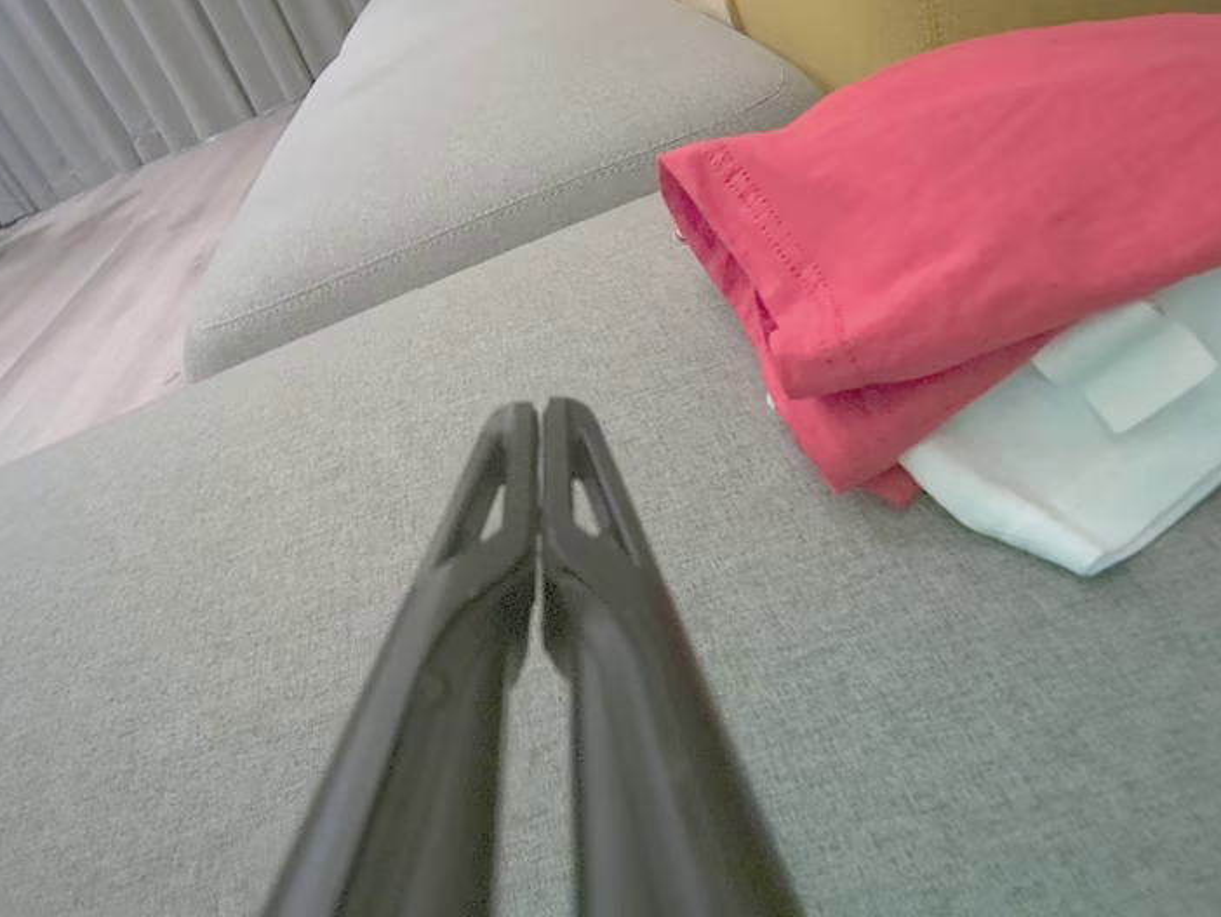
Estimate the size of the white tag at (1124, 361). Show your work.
True span ≈ 2.4 cm
Edges: (1094, 318), (1157, 409)
Span in pixels = √((1157 − 1094)² + (409 − 318)²) = 111 px
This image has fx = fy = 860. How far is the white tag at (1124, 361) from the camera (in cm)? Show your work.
Distance from the camera = focal length × true span ÷ span in pixels = 860 × 2.4 ÷ 111 = 18.6 cm
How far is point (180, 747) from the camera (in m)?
0.23
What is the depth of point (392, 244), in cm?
65.3
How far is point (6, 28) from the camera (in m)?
3.52
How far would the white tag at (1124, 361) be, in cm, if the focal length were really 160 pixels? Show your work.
Distance from the camera = focal length × true span ÷ span in pixels = 160 × 2.4 ÷ 111 = 3.5 cm
